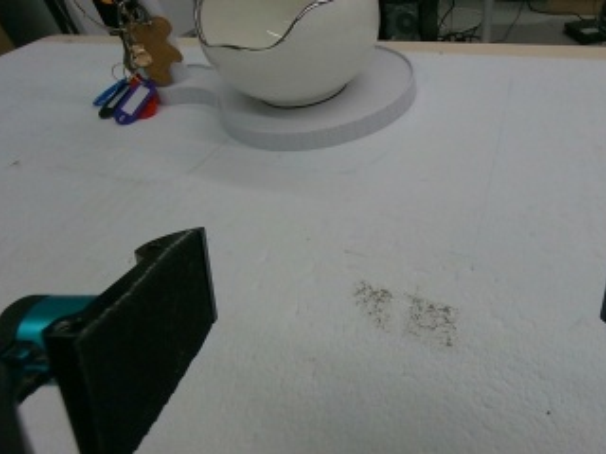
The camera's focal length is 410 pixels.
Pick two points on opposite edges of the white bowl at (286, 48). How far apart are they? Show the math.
True span ≈ 11.5 cm
Opposite edges: (205, 52), (370, 52)
Apparent span = 370 - 205 = 165 px
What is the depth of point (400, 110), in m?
0.316
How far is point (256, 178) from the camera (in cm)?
28.0
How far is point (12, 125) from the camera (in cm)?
38.9
